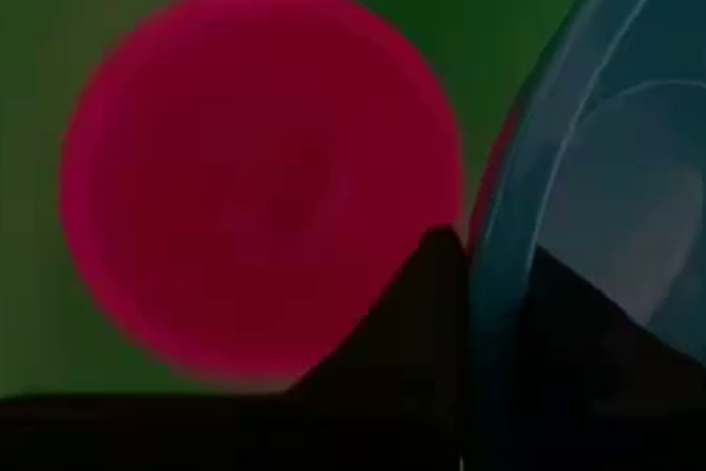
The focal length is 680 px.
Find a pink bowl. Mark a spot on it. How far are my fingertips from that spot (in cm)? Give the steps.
Where the fingertips would meet: at (471, 258), depth ≈ 10.9 cm
Pink bowl: at (261, 171), depth ≈ 21.6 cm
Ahead = object depth − fingertip depth = 21.6 − 10.9 = 10.7 cm
Right of the fingertips ≈ -5.6 cm
Down from the fingertips ≈ -0.9 cm
Distance = √(ahead² + right² + down²) = √(10.7² + (-5.6)² + (-0.9)²) = 12.1 cm
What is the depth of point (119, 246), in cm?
19.3
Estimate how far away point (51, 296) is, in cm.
22.7
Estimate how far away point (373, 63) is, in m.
0.215
